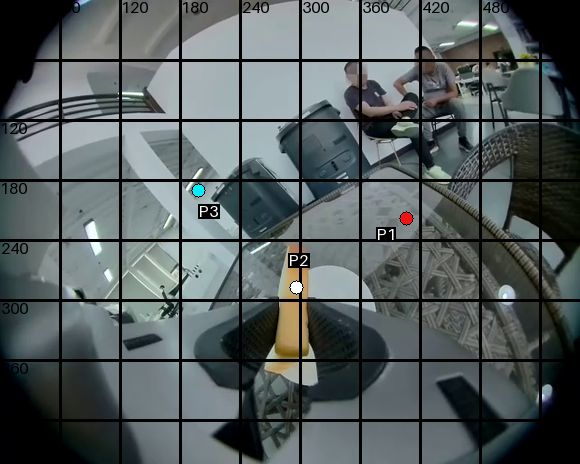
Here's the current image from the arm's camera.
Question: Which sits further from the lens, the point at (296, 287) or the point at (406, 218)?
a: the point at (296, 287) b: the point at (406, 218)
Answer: b: the point at (406, 218)

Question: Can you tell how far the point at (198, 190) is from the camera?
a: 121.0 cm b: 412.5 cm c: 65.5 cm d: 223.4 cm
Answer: b: 412.5 cm

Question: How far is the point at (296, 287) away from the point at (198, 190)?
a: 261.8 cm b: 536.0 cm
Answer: b: 536.0 cm

